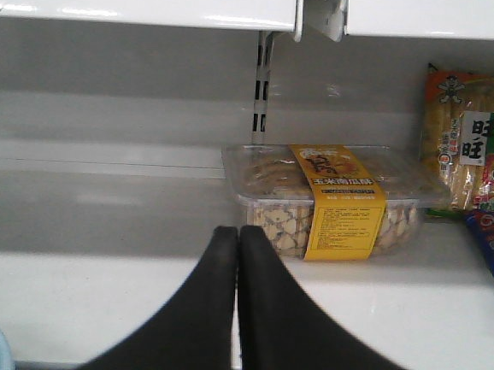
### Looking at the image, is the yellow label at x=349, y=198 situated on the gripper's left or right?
Right

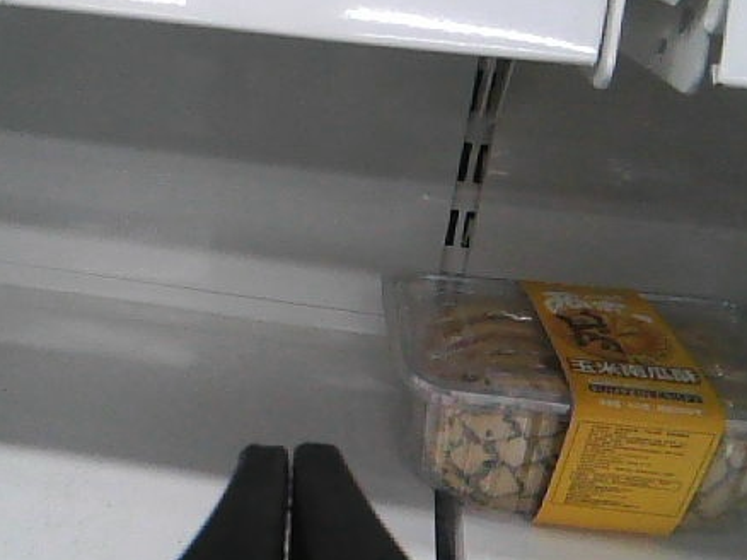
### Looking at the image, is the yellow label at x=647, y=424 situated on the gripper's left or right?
Right

